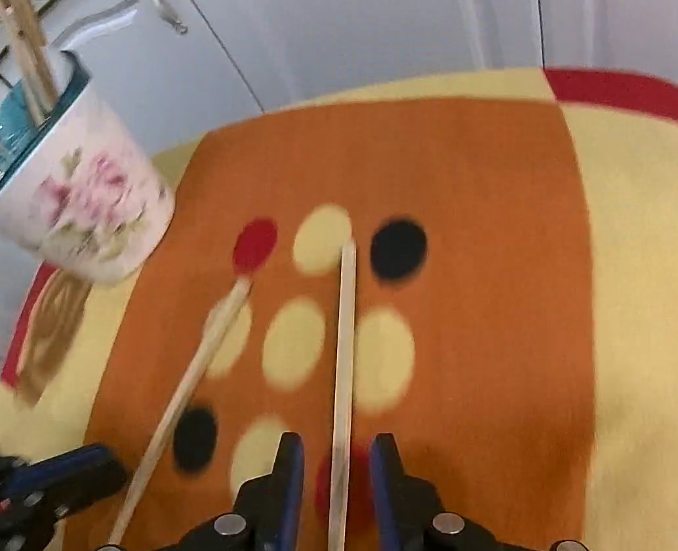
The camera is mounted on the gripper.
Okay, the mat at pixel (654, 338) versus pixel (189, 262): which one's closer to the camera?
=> The mat at pixel (654, 338)
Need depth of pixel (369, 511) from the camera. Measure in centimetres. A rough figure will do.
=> 13 centimetres
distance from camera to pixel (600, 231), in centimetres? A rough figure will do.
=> 15 centimetres
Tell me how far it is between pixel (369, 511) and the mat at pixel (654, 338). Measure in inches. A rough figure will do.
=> 5 inches
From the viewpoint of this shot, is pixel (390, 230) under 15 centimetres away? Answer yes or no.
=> No
